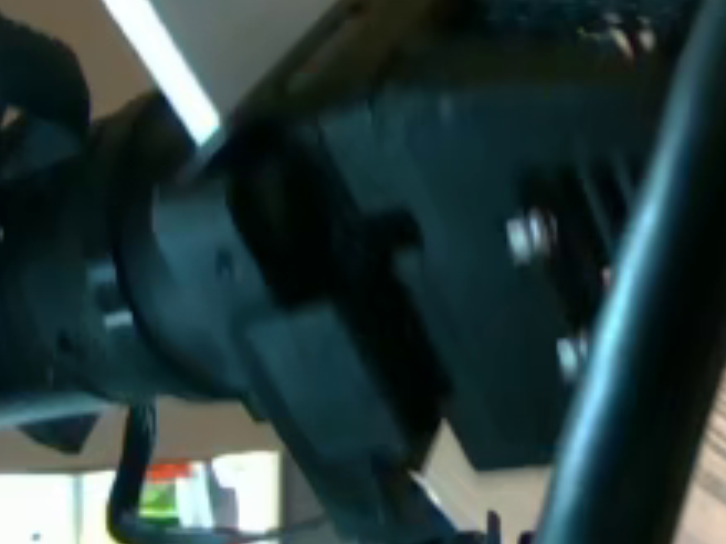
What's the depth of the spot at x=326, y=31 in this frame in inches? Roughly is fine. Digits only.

7

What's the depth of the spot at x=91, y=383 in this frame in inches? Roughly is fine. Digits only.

8

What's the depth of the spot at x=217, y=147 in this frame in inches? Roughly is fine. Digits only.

6

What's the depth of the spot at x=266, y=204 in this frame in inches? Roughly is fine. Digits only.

6

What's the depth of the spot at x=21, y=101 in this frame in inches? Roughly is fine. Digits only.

8

